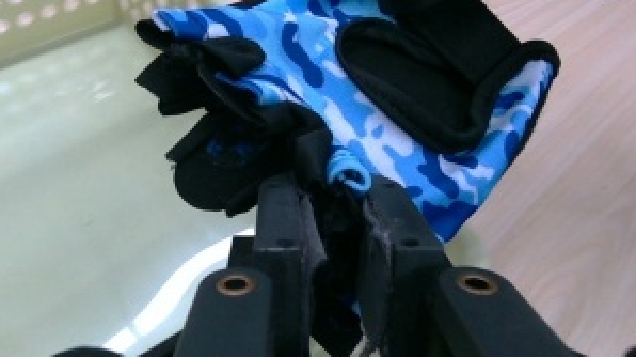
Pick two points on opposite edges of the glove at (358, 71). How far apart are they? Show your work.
Real span ~ 8.9 cm
Edge pixels: (217, 7), (521, 145)
Span in the image = sqrt((521 - 217)**2 + (145 - 7)**2) = 334 px
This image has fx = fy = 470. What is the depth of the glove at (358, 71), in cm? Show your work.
Distance = focal length * real span / span in the image = 470 * 8.9 / 334 = 12.5 cm
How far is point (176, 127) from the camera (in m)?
0.285
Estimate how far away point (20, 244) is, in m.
0.228
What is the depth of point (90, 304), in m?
0.219
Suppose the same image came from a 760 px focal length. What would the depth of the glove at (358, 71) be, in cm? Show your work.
Distance = focal length * real span / span in the image = 760 * 8.9 / 334 = 20.3 cm
